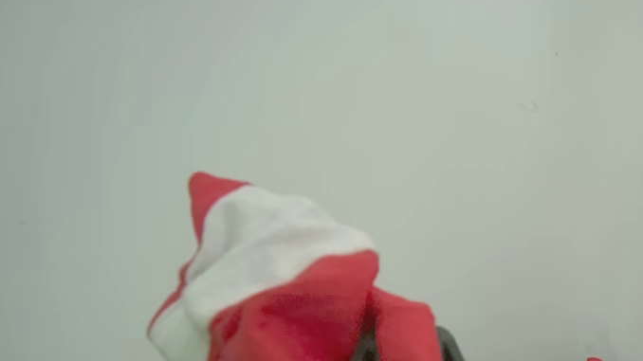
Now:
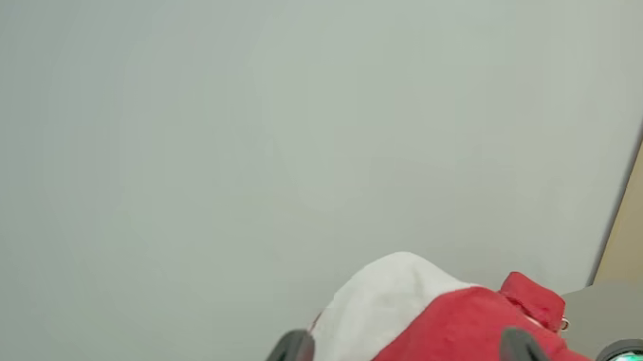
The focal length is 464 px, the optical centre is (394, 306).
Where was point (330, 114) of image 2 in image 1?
[398, 204]
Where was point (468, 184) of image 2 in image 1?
[528, 258]
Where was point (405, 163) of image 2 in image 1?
[468, 243]
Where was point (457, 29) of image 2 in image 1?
[515, 115]
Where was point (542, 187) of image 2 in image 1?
[603, 254]
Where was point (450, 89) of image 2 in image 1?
[510, 170]
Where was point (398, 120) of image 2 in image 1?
[461, 204]
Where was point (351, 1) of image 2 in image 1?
[417, 101]
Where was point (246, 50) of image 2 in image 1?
[322, 154]
